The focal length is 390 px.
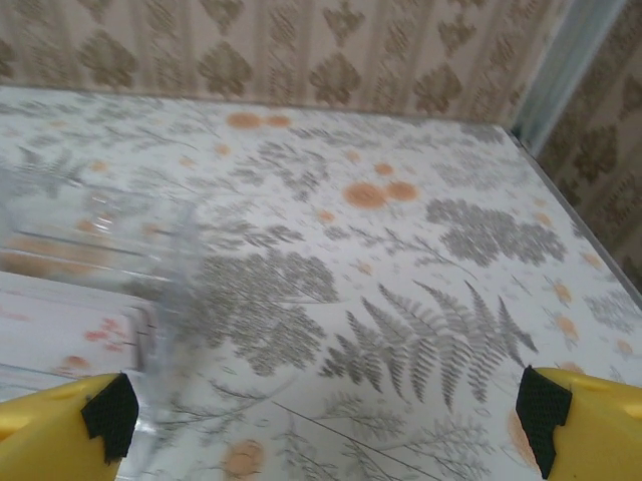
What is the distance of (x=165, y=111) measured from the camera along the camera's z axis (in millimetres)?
453

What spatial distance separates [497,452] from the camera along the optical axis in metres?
0.223

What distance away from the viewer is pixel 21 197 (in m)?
0.325

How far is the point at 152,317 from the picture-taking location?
181 millimetres

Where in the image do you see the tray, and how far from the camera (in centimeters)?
(150, 261), 29.4 centimeters

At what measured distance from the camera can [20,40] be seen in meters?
0.456

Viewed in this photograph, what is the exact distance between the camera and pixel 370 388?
24.2cm

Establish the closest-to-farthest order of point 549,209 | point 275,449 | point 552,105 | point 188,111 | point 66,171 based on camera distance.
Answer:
1. point 275,449
2. point 66,171
3. point 549,209
4. point 188,111
5. point 552,105

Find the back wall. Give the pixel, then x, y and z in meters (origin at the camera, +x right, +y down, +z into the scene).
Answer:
(301,60), at (-0.029, -0.228, 0.494)

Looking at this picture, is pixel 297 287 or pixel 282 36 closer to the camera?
pixel 297 287

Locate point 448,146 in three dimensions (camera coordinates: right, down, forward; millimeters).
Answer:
(151, -113, 473)

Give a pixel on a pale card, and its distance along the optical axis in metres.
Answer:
[60,336], 0.177 metres

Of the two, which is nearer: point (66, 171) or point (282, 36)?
point (66, 171)

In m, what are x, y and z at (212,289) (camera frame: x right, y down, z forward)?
(-0.081, 0.035, 0.282)

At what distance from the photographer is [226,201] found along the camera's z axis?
1.154ft

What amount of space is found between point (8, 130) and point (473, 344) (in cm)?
47.5

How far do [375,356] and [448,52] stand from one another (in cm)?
41.9

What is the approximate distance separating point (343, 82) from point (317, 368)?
39.7cm

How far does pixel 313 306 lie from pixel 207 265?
87 millimetres

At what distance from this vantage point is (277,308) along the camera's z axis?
0.906ft
